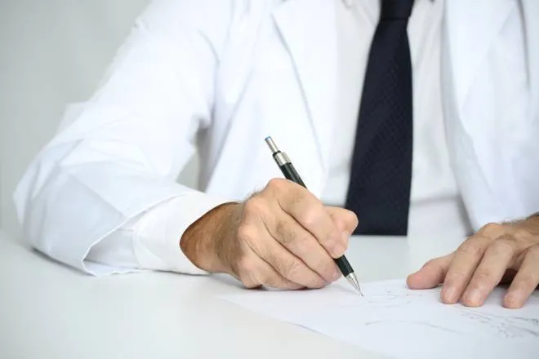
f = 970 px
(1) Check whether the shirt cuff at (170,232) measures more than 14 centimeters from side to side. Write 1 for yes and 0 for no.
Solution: 0
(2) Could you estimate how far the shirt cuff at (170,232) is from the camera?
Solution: 77.1 centimeters
